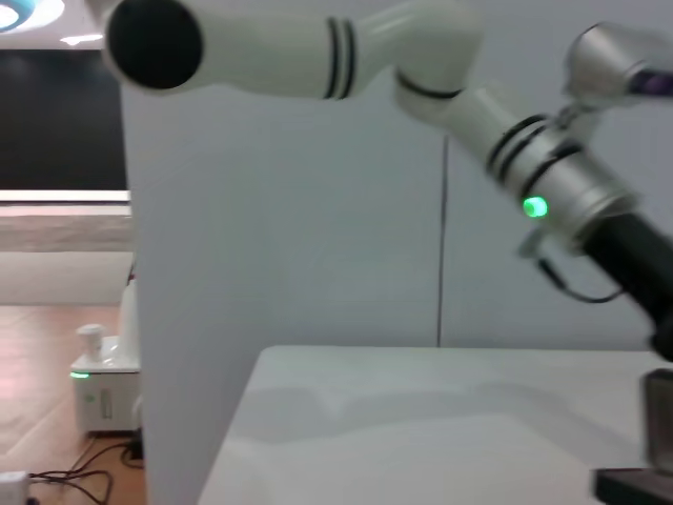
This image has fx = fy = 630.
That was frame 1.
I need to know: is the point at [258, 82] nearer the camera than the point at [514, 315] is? Yes
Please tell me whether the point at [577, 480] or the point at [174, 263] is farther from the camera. The point at [174, 263]
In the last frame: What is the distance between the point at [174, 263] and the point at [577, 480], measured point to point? 52 centimeters
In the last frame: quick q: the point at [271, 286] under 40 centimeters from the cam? No
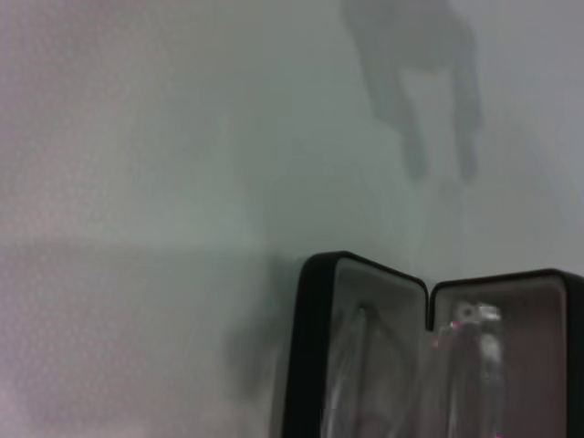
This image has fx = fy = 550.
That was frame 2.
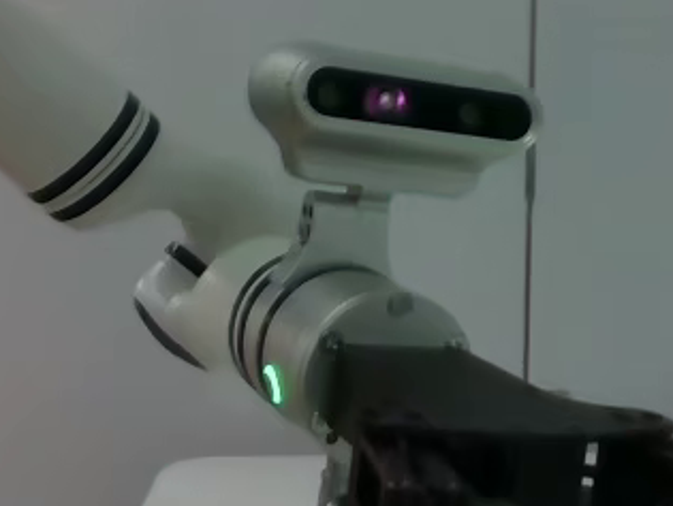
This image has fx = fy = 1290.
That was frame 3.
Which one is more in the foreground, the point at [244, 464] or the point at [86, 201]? The point at [86, 201]
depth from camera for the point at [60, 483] 85 centimeters
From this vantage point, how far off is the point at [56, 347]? 83 centimeters
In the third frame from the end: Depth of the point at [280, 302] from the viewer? 82 centimeters
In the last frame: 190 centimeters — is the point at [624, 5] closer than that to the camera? Yes
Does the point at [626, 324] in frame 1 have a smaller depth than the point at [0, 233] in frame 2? No
